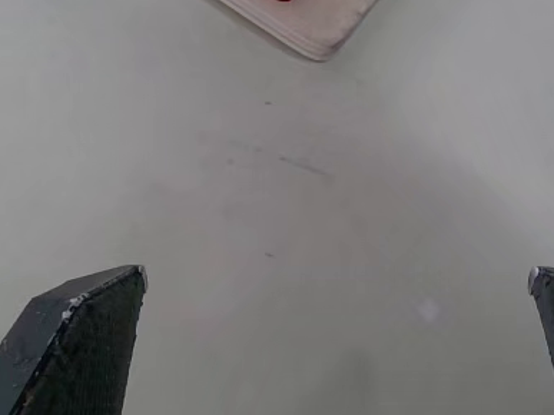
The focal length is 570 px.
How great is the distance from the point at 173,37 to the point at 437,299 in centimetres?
9.6

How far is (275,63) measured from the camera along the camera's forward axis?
15.7cm

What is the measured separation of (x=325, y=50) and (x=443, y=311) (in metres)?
0.079

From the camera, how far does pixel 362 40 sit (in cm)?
16.7

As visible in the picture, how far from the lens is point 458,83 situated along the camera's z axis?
168mm

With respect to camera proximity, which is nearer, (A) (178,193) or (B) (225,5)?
(A) (178,193)

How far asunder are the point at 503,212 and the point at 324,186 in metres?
0.050

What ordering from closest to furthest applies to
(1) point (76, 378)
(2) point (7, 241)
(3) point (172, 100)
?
(1) point (76, 378) < (2) point (7, 241) < (3) point (172, 100)

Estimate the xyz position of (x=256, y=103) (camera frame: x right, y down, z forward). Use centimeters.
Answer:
(-0.5, -2.7, 15.1)

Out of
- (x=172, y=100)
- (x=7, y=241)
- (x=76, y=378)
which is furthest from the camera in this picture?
(x=172, y=100)

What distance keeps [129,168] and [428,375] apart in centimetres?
8.5

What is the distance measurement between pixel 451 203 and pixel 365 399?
58mm

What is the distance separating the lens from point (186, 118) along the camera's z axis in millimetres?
144

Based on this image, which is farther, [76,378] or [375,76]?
[375,76]

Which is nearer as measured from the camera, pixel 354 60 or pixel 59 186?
pixel 59 186

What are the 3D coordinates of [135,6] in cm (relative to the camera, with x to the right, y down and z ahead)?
(-3.8, -5.4, 15.4)

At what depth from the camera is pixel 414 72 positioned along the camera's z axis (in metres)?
0.166

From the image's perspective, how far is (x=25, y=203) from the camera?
0.411 ft

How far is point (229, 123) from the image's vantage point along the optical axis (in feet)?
0.480

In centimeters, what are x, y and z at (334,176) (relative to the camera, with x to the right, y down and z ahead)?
(1.5, -0.8, 14.6)

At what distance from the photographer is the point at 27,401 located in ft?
0.195

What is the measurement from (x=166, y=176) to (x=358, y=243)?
4.9 centimetres

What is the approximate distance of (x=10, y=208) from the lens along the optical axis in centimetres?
12.4
